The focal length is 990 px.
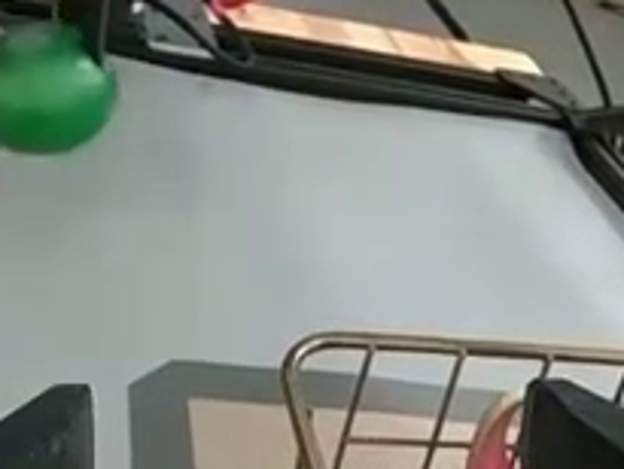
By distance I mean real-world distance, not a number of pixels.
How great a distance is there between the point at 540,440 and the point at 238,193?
47.4 cm

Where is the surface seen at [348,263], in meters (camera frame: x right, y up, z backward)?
(0.019, -0.016, -0.539)

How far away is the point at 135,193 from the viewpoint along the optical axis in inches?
21.35

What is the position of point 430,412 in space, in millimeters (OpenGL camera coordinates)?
(53, -81, -451)

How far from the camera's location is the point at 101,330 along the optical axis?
0.437 metres

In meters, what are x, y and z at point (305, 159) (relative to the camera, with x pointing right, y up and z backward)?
(-0.005, 0.047, -0.633)

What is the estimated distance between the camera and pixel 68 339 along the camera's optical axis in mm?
427

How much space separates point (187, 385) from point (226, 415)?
0.023 meters

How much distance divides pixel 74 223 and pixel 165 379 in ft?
0.387

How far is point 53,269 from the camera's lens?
18.32 inches

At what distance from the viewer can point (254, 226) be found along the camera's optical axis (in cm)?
54.7

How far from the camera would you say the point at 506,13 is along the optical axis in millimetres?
3734

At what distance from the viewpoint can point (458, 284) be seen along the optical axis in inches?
21.68

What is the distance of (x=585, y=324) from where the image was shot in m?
0.551

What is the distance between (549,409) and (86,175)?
46.9 centimetres

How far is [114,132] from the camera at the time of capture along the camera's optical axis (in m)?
0.594

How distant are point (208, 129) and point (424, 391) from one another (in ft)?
0.810
